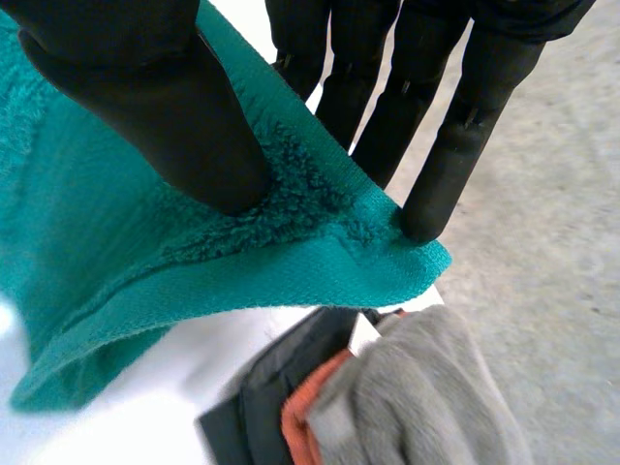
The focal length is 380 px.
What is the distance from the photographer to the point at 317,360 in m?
0.341

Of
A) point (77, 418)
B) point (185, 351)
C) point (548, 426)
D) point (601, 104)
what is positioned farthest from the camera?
point (548, 426)

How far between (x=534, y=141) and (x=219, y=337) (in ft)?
1.666

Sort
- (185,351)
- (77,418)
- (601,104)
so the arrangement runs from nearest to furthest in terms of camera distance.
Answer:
(77,418)
(185,351)
(601,104)

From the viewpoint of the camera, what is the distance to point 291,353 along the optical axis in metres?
0.344

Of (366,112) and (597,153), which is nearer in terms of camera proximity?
(597,153)

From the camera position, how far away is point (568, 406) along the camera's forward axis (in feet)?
2.062

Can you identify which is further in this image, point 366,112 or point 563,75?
point 366,112

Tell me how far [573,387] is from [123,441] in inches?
26.43

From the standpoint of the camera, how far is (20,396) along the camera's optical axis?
23.8 centimetres

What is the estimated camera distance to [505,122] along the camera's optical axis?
56.1cm

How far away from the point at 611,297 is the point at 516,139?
268 millimetres

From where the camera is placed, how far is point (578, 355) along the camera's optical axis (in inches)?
23.52

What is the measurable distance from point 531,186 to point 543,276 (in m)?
0.145

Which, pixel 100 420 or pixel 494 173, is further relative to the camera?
pixel 494 173

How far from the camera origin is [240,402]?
30.7 cm

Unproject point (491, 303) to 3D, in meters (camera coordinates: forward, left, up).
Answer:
(0.650, -0.317, -0.127)

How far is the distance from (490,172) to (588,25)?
0.709 ft

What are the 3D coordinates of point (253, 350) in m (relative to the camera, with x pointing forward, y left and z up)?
(0.374, 0.052, -0.119)

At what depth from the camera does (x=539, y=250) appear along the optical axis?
586 mm

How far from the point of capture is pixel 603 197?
1.715 feet

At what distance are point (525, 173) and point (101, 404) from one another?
59.6cm

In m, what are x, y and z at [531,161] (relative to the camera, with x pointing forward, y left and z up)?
(0.558, -0.331, 0.100)
